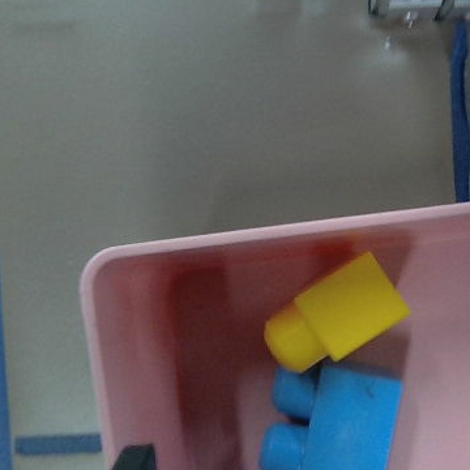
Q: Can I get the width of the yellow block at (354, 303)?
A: Around 0.031 m.
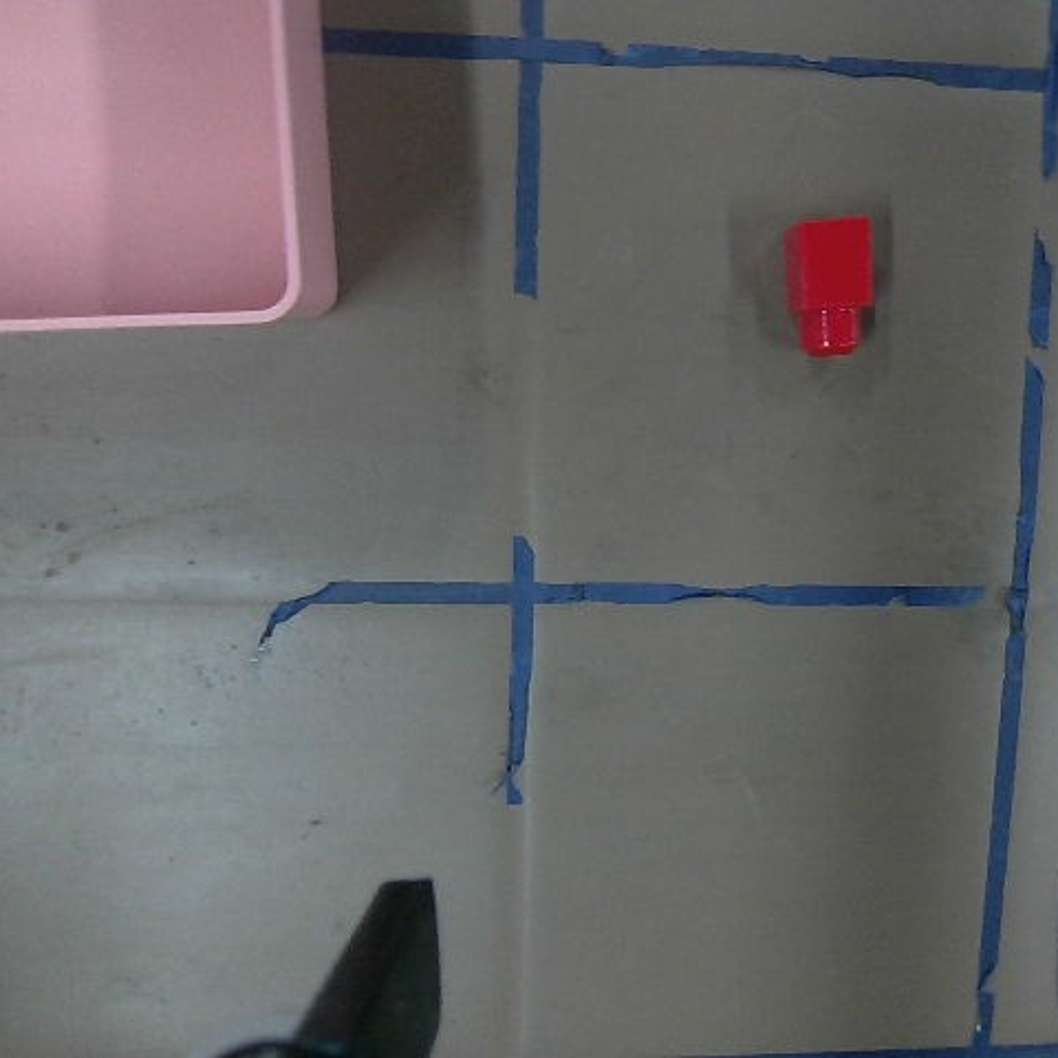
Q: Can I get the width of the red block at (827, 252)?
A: Around 0.034 m.
